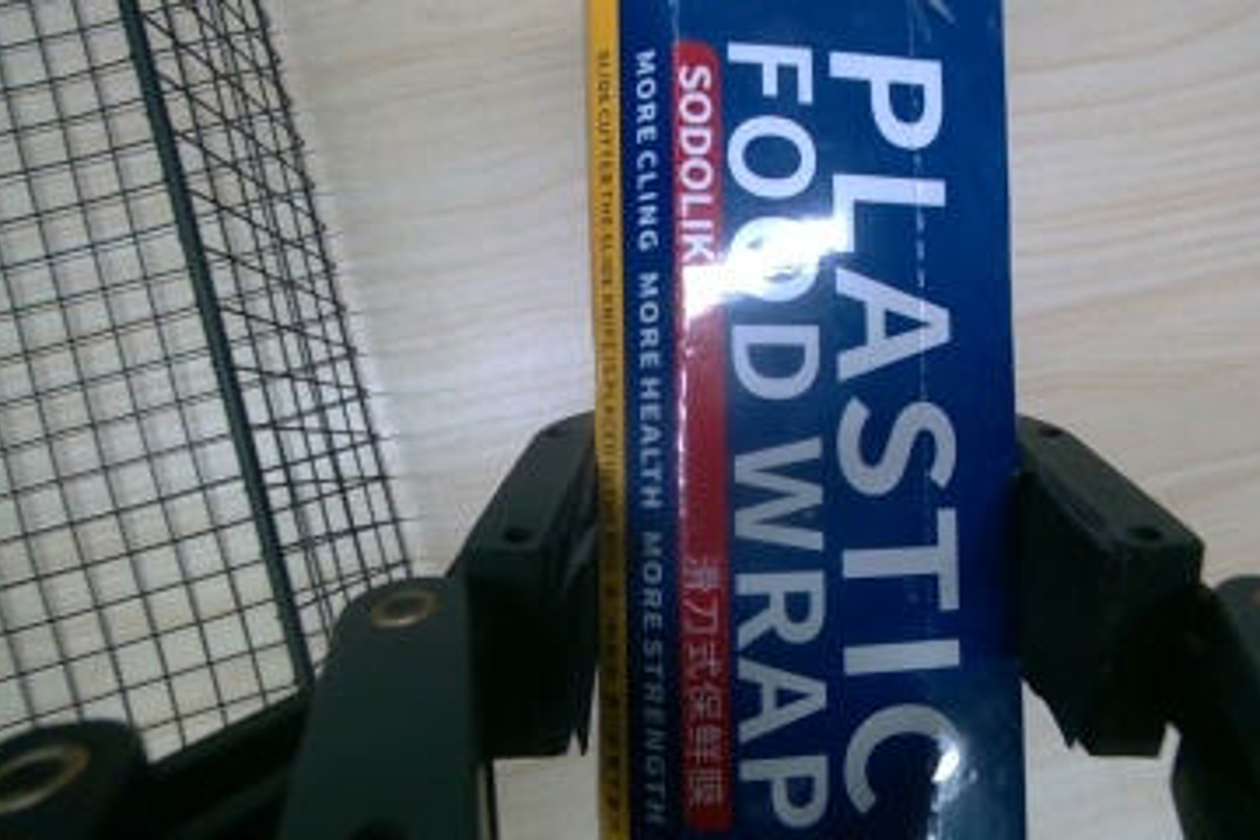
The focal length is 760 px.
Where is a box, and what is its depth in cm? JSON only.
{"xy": [810, 691], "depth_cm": 8.1}
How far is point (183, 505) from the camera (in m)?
0.227
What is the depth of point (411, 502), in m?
0.232
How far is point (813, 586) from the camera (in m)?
0.082
